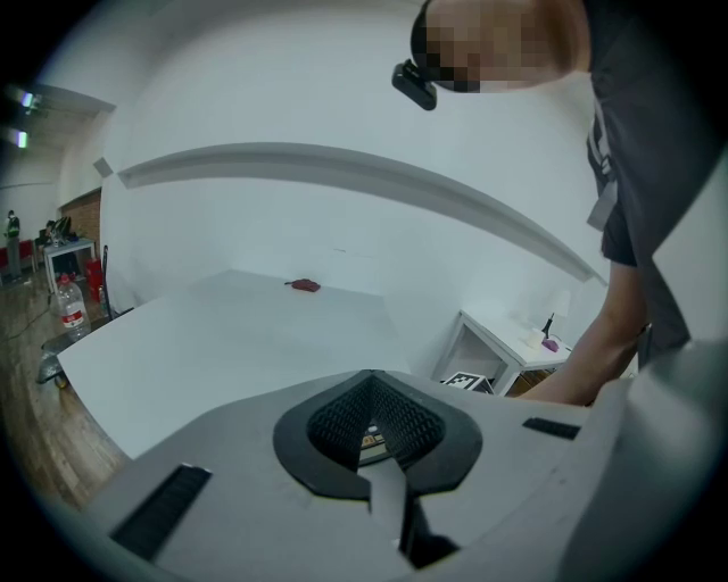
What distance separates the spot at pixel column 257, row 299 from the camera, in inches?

26.8

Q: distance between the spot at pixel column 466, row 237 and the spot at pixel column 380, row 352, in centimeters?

80.3

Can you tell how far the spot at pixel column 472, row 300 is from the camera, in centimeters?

101.2

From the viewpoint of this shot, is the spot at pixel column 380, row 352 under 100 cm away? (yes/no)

Yes.

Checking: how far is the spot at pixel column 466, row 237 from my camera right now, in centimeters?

86.8

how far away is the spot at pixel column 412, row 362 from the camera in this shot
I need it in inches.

47.3

